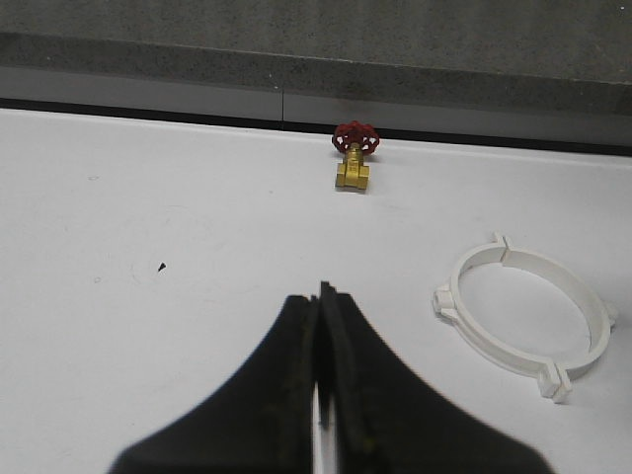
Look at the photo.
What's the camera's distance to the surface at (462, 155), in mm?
It's 573 millimeters away.
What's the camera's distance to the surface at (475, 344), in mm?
It's 378 millimeters away.
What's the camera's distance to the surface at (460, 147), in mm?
It's 585 millimeters away.
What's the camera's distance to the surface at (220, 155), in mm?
It's 548 millimeters away.
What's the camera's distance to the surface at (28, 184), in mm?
It's 494 millimeters away.
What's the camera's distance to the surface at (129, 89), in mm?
It's 569 millimeters away.
